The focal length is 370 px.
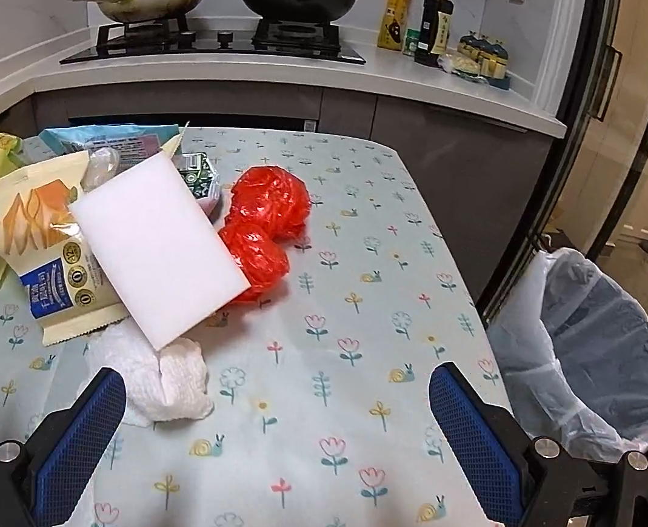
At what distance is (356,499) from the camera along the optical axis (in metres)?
0.181

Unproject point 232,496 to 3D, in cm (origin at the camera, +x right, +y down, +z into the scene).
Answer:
(-4.6, 12.7, 17.1)

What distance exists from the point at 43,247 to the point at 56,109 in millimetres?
704

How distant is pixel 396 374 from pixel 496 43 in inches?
44.28

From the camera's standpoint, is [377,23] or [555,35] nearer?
[555,35]

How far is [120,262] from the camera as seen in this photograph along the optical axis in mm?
187

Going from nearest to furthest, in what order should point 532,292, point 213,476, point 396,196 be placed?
point 213,476, point 532,292, point 396,196

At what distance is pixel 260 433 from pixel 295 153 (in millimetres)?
382

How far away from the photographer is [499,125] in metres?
0.800

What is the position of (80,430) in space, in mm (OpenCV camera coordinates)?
(-58, 41, 71)

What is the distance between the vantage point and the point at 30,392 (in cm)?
18.5

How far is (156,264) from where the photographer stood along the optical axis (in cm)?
19.6

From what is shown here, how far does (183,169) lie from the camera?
14.37 inches

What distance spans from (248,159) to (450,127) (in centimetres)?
55.3

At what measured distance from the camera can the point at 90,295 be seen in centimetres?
22.7

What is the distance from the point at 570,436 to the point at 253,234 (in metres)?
0.303

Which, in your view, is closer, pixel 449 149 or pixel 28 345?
pixel 28 345

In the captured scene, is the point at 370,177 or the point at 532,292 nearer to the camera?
the point at 532,292

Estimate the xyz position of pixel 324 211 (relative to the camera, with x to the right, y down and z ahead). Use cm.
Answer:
(0.0, -5.4, 39.1)

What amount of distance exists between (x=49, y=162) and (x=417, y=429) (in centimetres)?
33.6

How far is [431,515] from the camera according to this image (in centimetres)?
17.6

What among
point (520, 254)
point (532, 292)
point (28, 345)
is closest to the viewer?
point (28, 345)

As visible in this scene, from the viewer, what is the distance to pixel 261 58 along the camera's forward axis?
2.328 feet
